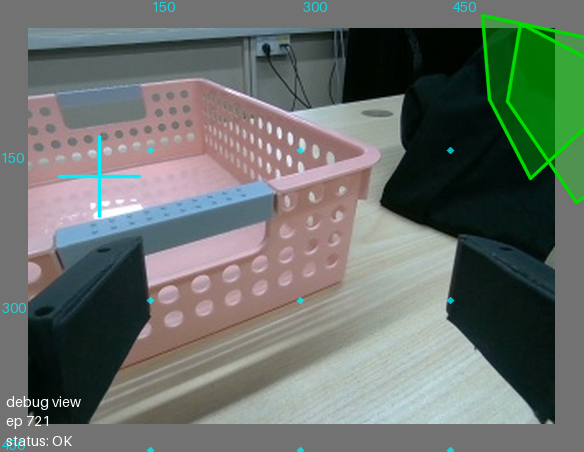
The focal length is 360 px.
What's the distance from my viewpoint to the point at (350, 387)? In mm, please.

158

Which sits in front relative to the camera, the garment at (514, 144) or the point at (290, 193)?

point at (290, 193)

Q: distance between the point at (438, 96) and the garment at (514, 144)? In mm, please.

68

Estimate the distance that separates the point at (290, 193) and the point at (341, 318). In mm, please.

79

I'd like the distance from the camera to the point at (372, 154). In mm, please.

175

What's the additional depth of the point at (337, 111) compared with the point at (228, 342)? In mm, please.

405

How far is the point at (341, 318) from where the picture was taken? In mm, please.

192

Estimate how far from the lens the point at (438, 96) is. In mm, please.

293

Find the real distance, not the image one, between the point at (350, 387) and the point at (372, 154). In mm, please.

107

